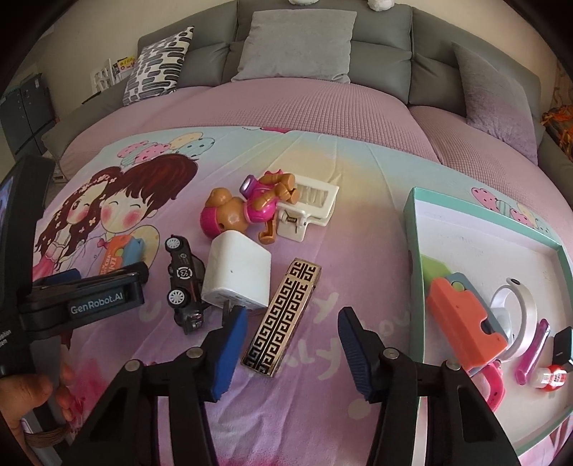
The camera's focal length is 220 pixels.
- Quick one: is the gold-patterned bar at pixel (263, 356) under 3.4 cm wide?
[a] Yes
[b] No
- a
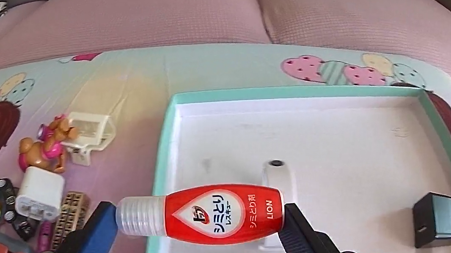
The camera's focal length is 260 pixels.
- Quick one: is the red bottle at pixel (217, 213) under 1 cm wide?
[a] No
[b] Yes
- a
